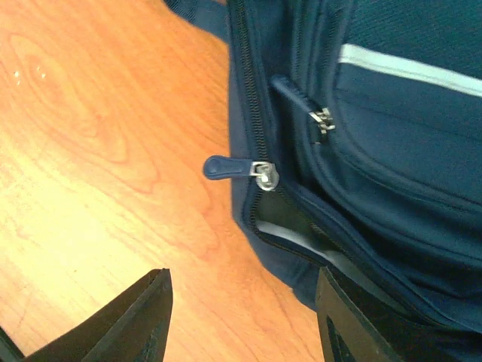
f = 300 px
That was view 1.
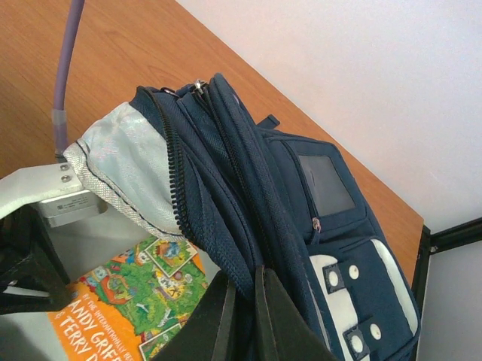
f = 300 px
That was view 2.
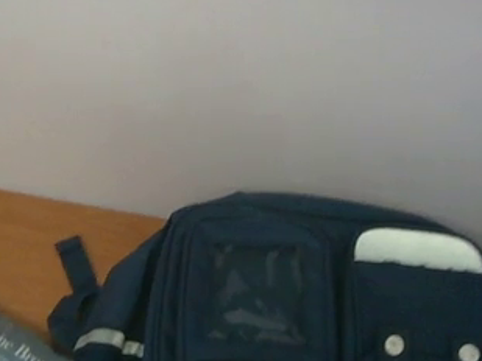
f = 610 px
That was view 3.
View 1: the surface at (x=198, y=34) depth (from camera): 22 cm.
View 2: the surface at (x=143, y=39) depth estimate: 52 cm.
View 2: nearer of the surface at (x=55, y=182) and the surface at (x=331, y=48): The surface at (x=55, y=182).
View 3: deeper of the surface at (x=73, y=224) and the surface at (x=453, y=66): The surface at (x=73, y=224).
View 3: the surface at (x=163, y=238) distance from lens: 52 cm.
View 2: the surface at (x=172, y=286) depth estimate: 31 cm.
